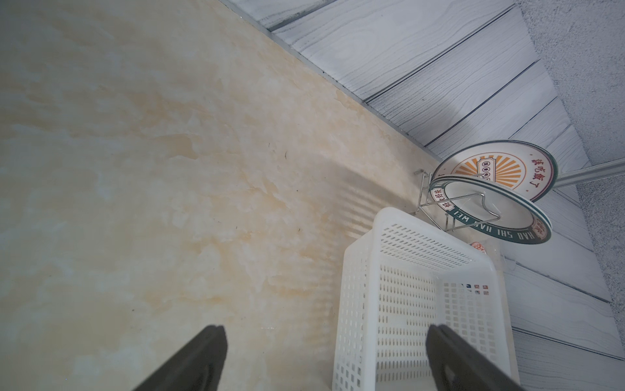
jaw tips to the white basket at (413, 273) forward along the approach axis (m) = 0.267
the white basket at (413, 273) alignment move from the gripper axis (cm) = right 18.6 / down 22.0
